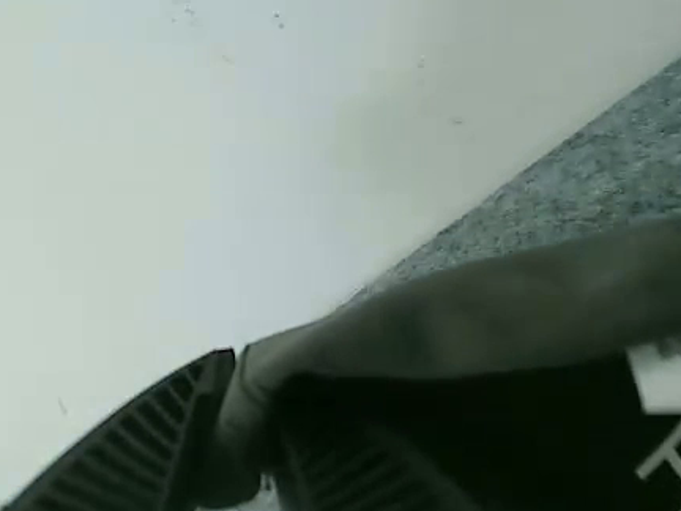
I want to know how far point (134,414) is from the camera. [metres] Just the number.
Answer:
0.108
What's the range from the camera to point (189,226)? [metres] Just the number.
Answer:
0.287
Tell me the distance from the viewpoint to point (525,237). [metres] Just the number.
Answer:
0.298
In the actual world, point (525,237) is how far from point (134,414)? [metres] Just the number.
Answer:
0.220
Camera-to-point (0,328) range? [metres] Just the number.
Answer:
0.293
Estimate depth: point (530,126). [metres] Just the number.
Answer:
0.302
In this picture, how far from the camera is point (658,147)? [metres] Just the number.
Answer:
0.289
